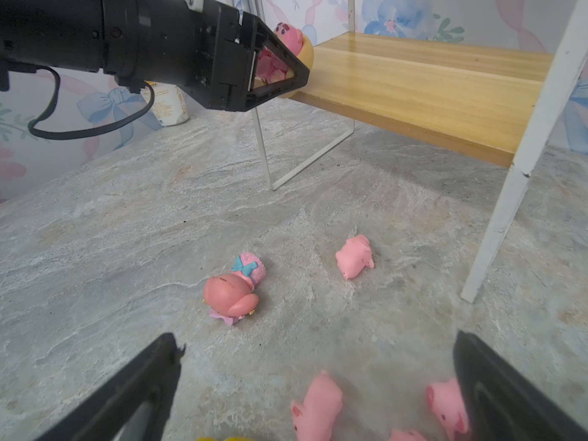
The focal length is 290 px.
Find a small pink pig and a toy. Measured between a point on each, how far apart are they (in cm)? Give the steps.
Small pink pig: at (315, 415), depth: about 19.9 cm
Toy: at (354, 257), depth: about 29.8 cm
Difference across the image: about 8.9 cm
Depth difference = 29.8 - 19.9 = 9.9 cm
Distance = sqrt(difference across the image^2 + depth difference^2) = sqrt(8.9^2 + 9.9^2) = 13.3 cm
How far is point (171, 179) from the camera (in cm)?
48.2
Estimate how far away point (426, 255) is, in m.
0.322
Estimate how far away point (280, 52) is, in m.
0.240
